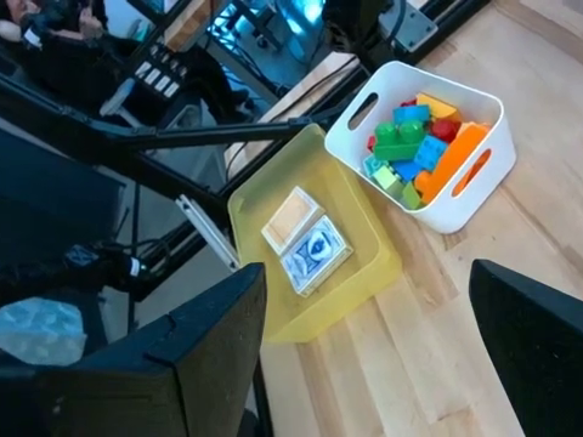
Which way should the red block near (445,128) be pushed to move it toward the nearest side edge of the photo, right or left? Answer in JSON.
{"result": "right"}

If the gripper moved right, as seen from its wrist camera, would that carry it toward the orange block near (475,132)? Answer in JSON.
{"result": "yes"}

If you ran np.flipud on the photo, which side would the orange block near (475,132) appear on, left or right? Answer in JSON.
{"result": "right"}

